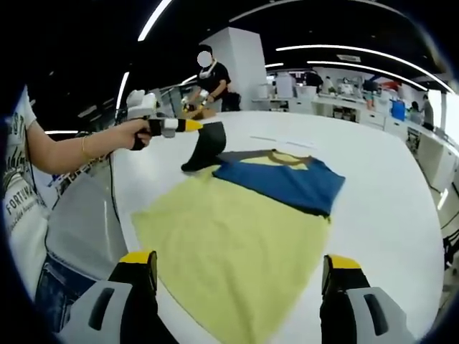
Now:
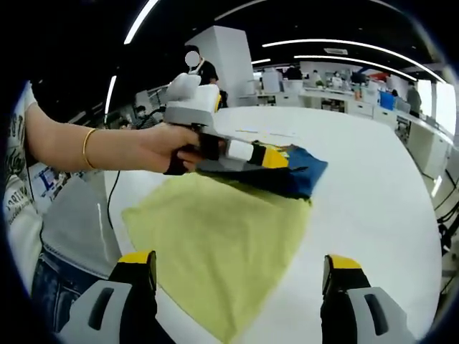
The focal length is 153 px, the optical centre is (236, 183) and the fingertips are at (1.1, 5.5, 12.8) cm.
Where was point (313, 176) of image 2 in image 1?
[331, 192]
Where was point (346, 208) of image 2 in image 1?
[361, 227]
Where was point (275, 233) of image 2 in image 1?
[293, 249]
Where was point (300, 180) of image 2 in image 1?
[318, 195]
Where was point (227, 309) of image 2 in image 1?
[247, 325]
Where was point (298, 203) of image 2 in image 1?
[317, 219]
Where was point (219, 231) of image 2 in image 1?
[235, 242]
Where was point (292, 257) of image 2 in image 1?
[311, 275]
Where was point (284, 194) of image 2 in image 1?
[302, 209]
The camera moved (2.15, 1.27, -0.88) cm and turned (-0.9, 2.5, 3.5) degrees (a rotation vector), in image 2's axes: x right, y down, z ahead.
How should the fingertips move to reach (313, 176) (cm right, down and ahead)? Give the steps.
Match in image 1: (331, 192)
Lens distortion: too large to triangulate
Depth by eye ~ 27.3 cm
Right of the camera ~ 15.0 cm
Down from the camera ~ -1.3 cm
From the fingertips = (right, down, depth) - fingertips = (15.0, -1.3, 27.3) - (1.1, 5.5, 12.8) = (13.9, -6.8, 14.5) cm
Between the fingers? no
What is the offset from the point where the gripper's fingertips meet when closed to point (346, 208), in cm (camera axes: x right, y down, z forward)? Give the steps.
Match in image 1: (361, 227)
Lens distortion: too large to triangulate
Depth by eye ~ 20.1 cm
Right of the camera ~ 17.9 cm
Down from the camera ~ 4.2 cm
From the fingertips = (right, down, depth) - fingertips = (17.9, 4.2, 20.1) - (1.1, 5.5, 12.8) = (16.8, -1.3, 7.3) cm
Between the fingers? no
